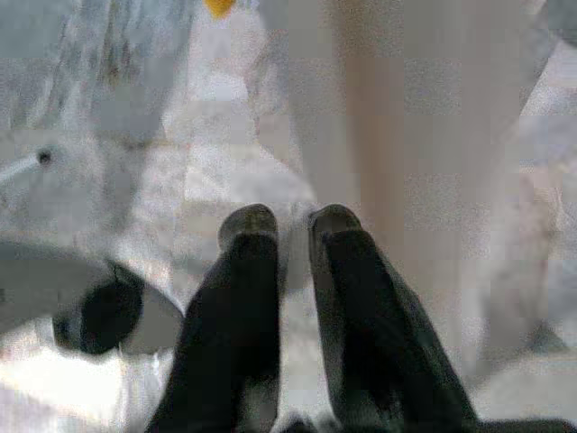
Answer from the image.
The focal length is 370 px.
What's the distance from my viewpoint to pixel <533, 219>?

61 centimeters

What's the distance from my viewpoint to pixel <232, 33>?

96 centimeters

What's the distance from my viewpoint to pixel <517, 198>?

63 centimeters

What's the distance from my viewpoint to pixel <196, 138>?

88 centimeters

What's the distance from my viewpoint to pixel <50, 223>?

91 centimeters

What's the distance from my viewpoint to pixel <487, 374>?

56 centimeters

